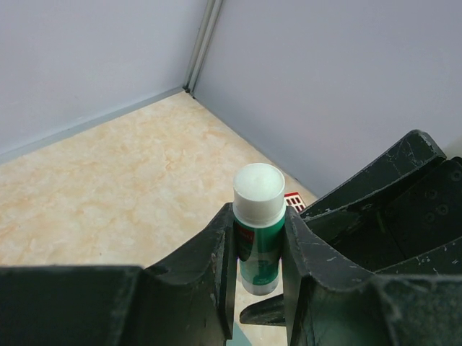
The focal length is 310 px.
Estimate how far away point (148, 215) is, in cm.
59.9
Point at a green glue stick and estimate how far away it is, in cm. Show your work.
Pixel: (258, 207)
Opposite edges: (235, 229), (281, 229)
Size in pixels = 281 - 235 = 46 px
Actual size ≈ 1.7 cm
Distance from the camera = focal length × actual size / size in pixels = 310 × 1.7 / 46 = 11.5 cm
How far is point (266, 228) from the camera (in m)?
0.114
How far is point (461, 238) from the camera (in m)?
0.133
